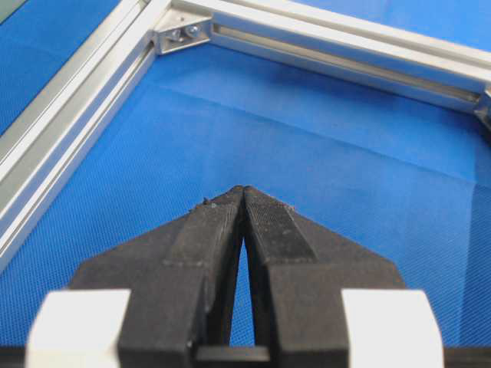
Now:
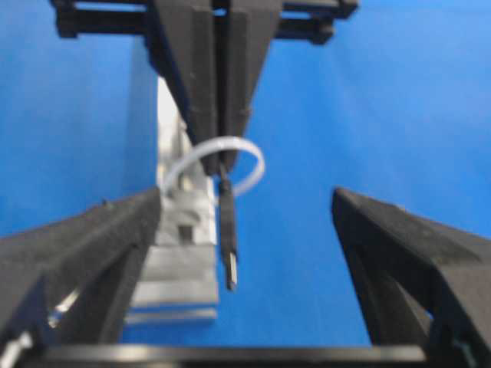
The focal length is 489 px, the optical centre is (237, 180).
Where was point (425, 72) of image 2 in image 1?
out of view
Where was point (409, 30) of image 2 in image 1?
out of view
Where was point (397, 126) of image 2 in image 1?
out of view
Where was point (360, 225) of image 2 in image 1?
on the gripper
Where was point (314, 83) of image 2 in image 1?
out of view
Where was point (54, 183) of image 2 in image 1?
out of view
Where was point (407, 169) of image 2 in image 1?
out of view
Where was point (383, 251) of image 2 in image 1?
on the gripper
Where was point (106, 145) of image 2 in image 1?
out of view
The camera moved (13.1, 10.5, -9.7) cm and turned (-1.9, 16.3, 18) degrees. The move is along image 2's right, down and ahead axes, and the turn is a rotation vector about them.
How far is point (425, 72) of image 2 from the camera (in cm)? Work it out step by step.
Match in image 1: out of view, so can't triangulate
Estimated depth ≈ 38.1 cm
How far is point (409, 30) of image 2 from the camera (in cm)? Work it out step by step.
Match in image 1: out of view, so can't triangulate
Estimated depth ≈ 41.2 cm
